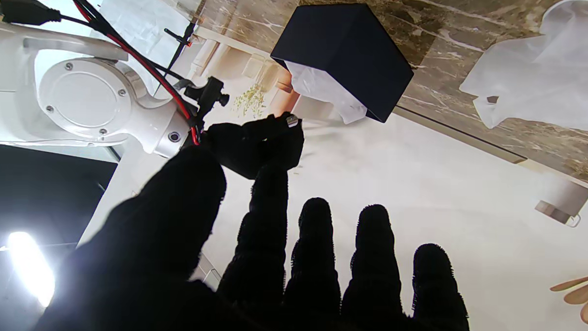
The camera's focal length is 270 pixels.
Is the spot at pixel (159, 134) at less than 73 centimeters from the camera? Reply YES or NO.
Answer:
YES
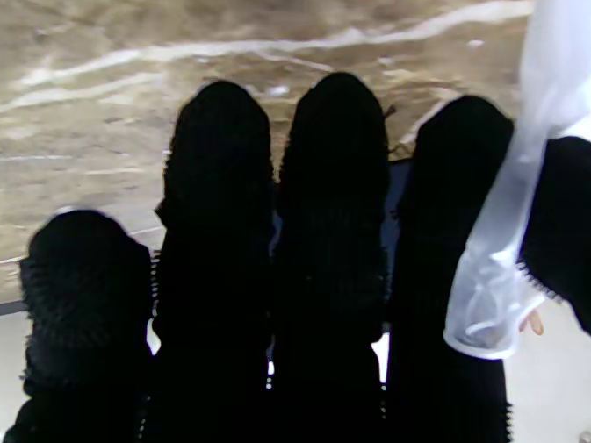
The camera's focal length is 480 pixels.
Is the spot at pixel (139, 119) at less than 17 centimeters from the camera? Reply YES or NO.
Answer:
YES
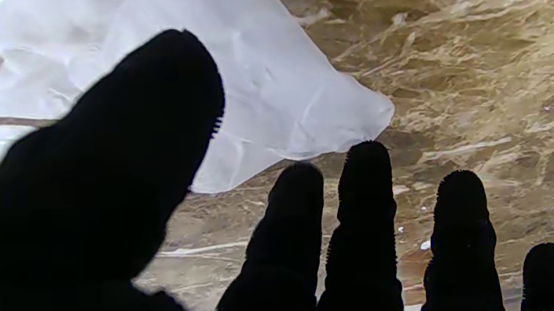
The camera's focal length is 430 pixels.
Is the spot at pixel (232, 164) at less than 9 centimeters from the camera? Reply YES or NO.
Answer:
NO
